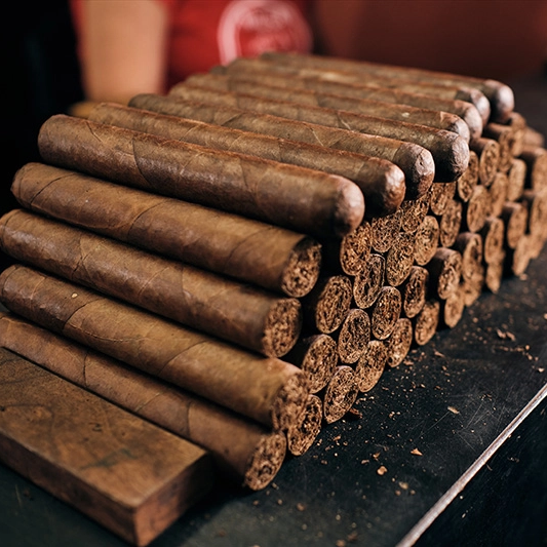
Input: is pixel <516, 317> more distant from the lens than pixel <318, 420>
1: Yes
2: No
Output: 1
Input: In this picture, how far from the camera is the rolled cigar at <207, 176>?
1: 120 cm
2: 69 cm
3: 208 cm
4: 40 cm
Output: 4
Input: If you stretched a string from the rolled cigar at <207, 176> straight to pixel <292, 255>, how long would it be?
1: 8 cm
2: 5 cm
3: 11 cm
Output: 2
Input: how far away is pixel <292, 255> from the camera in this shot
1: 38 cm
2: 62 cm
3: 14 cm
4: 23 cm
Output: 1
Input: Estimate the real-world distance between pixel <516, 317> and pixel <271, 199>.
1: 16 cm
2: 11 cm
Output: 1
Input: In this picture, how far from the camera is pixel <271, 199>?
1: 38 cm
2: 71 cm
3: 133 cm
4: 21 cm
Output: 1
